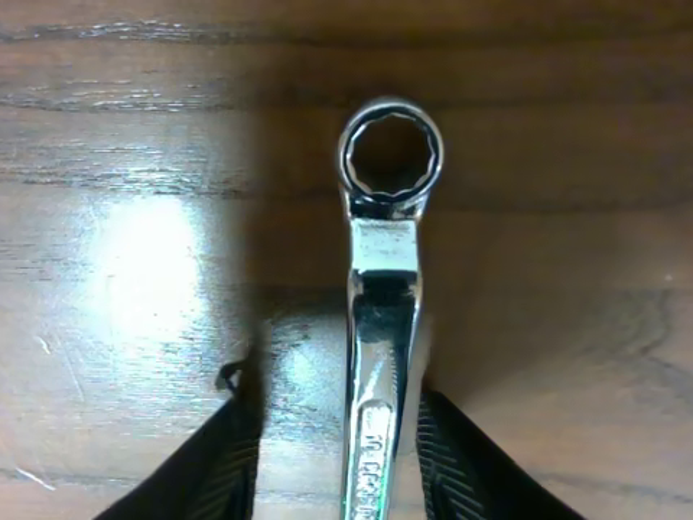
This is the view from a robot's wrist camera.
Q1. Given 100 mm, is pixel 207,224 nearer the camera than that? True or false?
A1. True

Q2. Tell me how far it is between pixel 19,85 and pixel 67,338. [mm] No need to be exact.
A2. 45 mm

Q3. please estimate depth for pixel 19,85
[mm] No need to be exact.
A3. 68 mm

